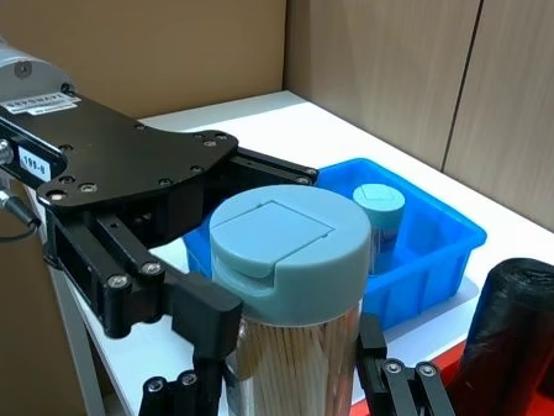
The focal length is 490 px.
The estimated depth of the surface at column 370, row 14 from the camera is 28.0 in.
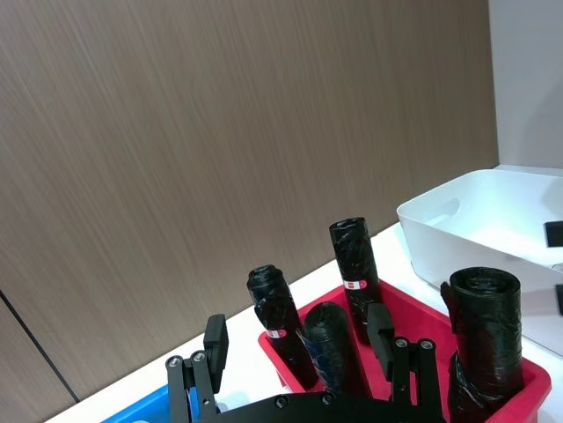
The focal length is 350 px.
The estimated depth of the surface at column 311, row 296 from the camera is 23.5 in.
